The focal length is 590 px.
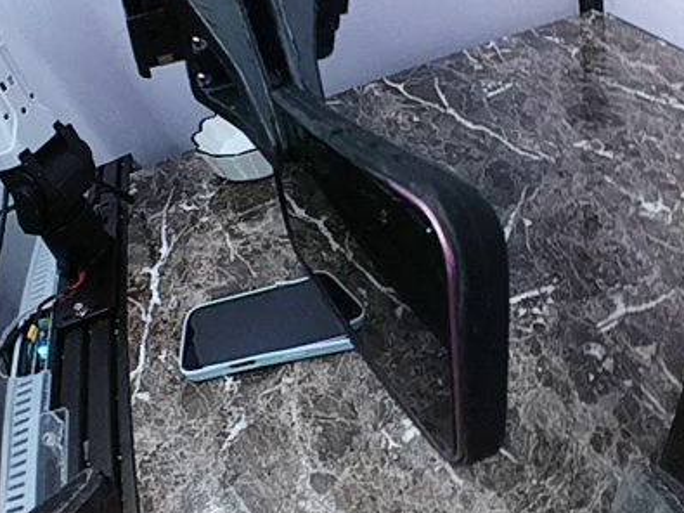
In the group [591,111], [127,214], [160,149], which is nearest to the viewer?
[591,111]

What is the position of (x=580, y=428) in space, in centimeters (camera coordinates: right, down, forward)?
(14.7, 10.9, 33.8)

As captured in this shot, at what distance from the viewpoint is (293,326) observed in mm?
448

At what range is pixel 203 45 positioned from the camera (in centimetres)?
22.3

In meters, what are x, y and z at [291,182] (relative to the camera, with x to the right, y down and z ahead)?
(-0.018, -0.026, 0.208)

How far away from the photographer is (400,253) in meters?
0.13

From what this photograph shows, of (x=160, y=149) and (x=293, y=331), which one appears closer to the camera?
(x=293, y=331)

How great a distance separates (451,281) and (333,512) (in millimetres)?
279

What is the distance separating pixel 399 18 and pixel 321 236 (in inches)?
25.81

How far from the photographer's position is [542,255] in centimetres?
45.4

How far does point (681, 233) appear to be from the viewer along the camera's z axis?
427 millimetres

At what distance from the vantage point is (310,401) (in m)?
0.41

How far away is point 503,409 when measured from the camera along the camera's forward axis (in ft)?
0.42

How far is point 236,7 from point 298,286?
29.5 cm

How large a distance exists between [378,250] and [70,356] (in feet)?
1.46

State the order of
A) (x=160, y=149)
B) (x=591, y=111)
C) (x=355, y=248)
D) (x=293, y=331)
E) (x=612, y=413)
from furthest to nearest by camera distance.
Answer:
1. (x=160, y=149)
2. (x=591, y=111)
3. (x=293, y=331)
4. (x=612, y=413)
5. (x=355, y=248)

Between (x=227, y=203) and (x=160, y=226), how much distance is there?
7.8cm

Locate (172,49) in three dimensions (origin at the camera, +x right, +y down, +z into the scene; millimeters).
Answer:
(-77, -91, 246)

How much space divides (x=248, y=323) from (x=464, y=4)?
568 millimetres

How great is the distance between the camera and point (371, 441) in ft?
1.23

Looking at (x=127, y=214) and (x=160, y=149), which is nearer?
(x=127, y=214)

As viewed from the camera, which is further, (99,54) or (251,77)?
(99,54)

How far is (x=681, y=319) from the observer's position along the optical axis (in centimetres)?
37.2
